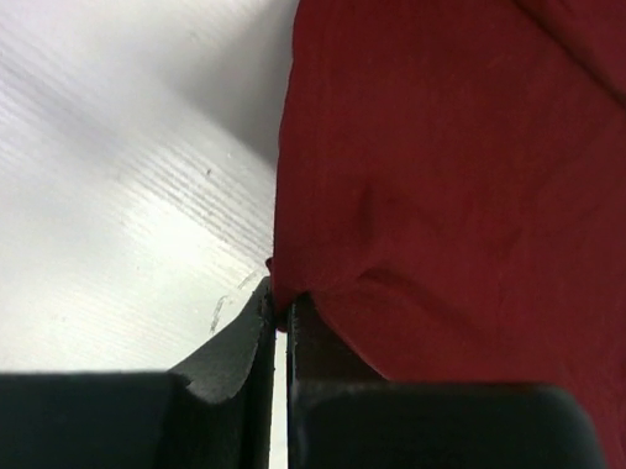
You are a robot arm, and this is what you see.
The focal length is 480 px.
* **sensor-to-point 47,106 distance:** 195 mm
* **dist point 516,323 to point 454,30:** 196 mm
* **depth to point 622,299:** 363 mm
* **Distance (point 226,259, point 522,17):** 200 mm
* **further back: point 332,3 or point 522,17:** point 522,17
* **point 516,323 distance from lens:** 327 mm
